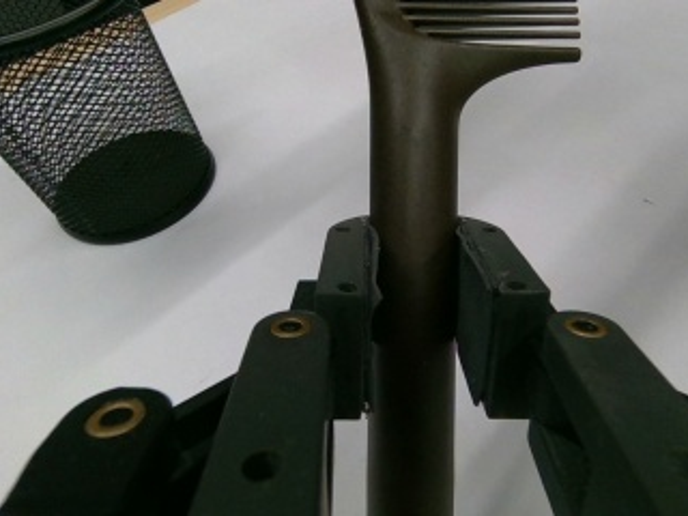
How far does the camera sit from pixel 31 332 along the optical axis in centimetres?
20.9

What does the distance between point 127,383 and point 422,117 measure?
0.158m

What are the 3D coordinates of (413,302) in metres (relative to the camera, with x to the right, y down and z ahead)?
(0.013, 0.008, 0.088)

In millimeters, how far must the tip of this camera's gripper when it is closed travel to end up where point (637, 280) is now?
120

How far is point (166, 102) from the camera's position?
212 mm

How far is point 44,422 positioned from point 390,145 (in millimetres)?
172

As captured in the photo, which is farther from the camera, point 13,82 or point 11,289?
point 11,289

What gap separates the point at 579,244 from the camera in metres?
0.193

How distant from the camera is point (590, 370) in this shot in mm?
59

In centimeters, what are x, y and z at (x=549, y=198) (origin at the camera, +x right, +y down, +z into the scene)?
(9.6, -2.8, 21.1)

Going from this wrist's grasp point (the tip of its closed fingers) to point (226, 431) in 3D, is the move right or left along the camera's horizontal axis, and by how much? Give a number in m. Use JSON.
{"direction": "left", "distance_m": 0.032}

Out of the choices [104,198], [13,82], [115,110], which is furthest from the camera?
[104,198]

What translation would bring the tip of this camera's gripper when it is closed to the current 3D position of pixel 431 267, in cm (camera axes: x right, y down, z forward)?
(-0.3, 0.0, -2.4)

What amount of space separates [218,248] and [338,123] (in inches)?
4.03

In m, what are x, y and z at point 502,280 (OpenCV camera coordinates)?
(0.026, 0.004, 0.074)

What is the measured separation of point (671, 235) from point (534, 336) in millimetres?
161

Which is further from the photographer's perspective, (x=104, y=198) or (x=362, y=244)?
(x=104, y=198)

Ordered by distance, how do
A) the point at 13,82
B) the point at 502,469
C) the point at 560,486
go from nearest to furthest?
1. the point at 560,486
2. the point at 502,469
3. the point at 13,82

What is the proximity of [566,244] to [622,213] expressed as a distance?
0.108ft

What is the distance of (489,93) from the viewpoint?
0.268 metres

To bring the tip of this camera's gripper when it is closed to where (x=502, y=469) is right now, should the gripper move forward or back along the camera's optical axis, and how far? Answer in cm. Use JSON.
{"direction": "forward", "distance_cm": 3.4}

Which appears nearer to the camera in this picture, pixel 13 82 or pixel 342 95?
pixel 13 82

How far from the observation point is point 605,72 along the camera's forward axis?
265mm

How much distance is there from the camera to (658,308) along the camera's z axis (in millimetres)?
169

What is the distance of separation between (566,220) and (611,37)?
0.559ft

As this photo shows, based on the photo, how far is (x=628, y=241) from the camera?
0.190 metres

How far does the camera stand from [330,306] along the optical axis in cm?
7.3
